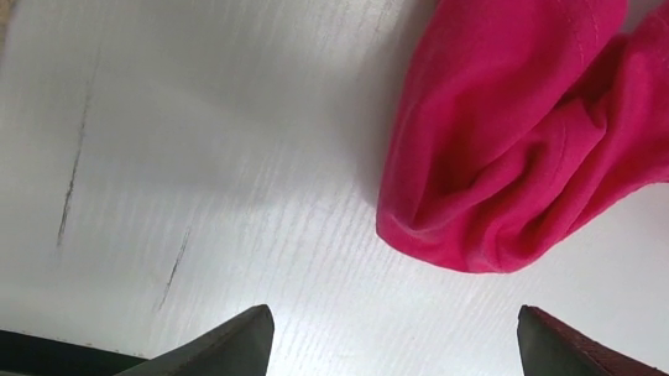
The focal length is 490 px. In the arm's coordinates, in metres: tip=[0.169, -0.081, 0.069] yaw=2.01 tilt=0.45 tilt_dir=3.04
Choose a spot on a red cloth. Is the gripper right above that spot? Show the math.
Red cloth: at (539, 115)
Where the gripper would land: (359, 231)
Offset right in the picture ≈ 0.050 m
Offset up in the picture ≈ 0.054 m
Picture right, in the arm's axes = (cos(yaw), sin(yaw)) = (cos(2.01), sin(2.01)) = (-0.425, 0.905)
Picture up, in the arm's axes = (-sin(yaw), cos(yaw)) = (-0.905, -0.425)
Move = offset right * picture right + offset up * picture up = 0.050 * (-0.425, 0.905) + 0.054 * (-0.905, -0.425) = (-0.070, 0.022) m
New position = tip + move = (0.169, -0.081) + (-0.070, 0.022) = (0.099, -0.059) m
Distance to move = sqrt((-0.070)^2 + 0.022^2) = 0.073 m
Lined up (within 0.02 m)? 0.073 >= 0.02, so no
